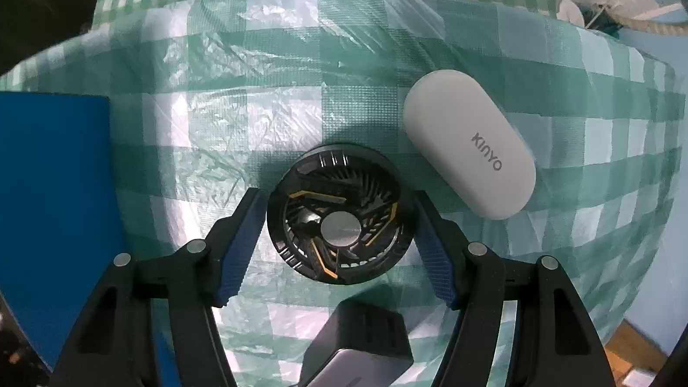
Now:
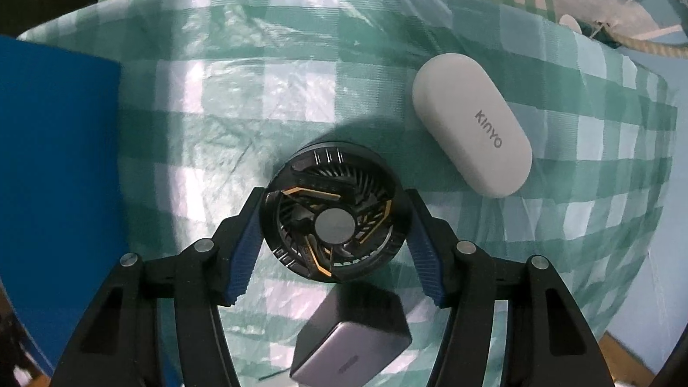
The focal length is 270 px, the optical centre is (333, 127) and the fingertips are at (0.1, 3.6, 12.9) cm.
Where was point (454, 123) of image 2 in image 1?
[449, 147]
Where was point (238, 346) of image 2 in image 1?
[249, 364]
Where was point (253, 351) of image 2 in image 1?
[263, 368]
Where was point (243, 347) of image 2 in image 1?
[254, 364]
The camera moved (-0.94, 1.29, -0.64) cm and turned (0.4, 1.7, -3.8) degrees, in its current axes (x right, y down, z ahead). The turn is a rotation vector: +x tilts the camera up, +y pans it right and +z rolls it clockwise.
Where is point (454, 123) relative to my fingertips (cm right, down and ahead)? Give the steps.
In image 1: (449, 147)
Lens distortion: small
Without the rotation = (449, 147) rotated by (-0.4, -1.7, 3.8) degrees = (438, 156)
Parallax in y = 156 - 123 = 33 px
Pixels from centre = 156 - 127 = 29 px
Depth = (focal length * move down - pixels from centre * move ahead) / parallax = (270 * 1.29 - 29 * (-0.64)) / 33 = (348.3 - (-18.56)) / 33 = 366.86 / 33 = 11.1 cm
Right of the camera: about 5.3 cm
Down from the camera: about -0.2 cm
Offset = (right, down, depth) - fingertips = (5.3, -0.2, 11.1) - (0.1, 3.6, 12.9) = (5.2, -3.8, -1.8) cm
Between the fingers? no
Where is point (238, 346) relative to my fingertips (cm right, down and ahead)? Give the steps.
In image 1: (249, 364)
Lens distortion: too large to triangulate
Depth by eye: about 13.4 cm
Right of the camera: about -6.7 cm
Down from the camera: about 15.5 cm
Offset = (right, down, depth) - fingertips = (-6.7, 15.5, 13.4) - (0.1, 3.6, 12.9) = (-6.8, 11.9, 0.5) cm
Between the fingers? no
